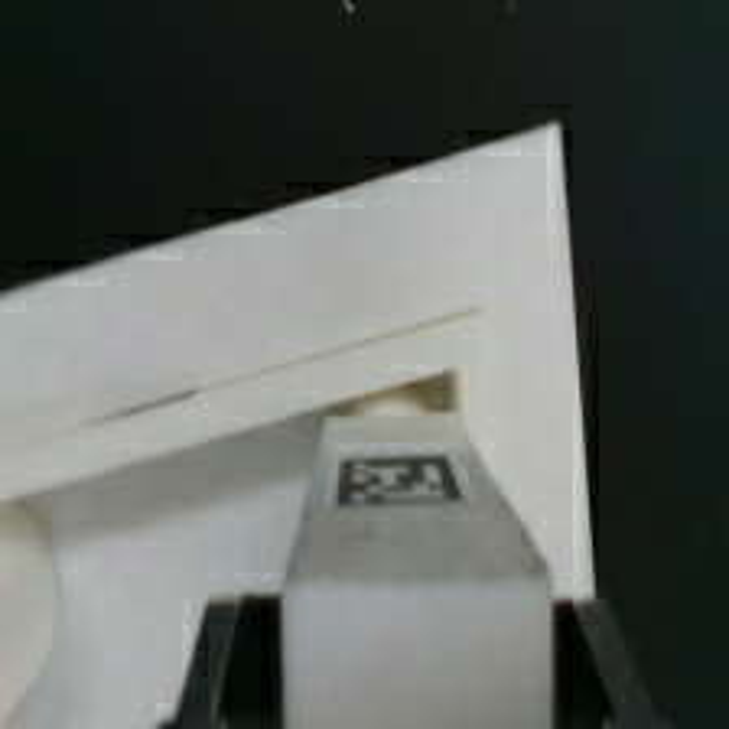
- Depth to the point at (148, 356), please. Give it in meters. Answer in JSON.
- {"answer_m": 0.122}
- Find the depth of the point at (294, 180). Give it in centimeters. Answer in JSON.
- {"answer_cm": 14.6}
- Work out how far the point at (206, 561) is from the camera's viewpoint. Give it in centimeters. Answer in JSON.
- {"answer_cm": 15.4}
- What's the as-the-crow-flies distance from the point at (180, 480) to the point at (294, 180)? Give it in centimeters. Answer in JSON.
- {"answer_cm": 6.0}
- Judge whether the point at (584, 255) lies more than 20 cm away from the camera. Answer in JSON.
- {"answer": false}
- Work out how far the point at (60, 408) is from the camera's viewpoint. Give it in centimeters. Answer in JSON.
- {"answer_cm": 12.4}
